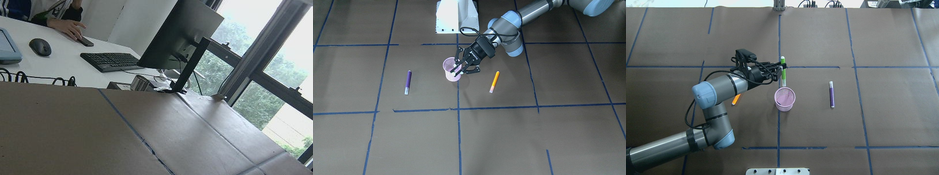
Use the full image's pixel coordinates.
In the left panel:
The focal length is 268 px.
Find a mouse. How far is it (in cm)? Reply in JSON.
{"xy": [40, 47], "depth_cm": 102.0}
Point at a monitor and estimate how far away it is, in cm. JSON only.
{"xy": [179, 34], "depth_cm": 107.5}
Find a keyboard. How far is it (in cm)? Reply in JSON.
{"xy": [109, 61], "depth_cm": 128.3}
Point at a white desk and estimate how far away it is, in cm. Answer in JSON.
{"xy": [23, 63], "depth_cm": 89.4}
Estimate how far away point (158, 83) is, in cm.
134.3
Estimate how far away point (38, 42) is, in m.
1.032
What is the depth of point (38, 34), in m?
1.189
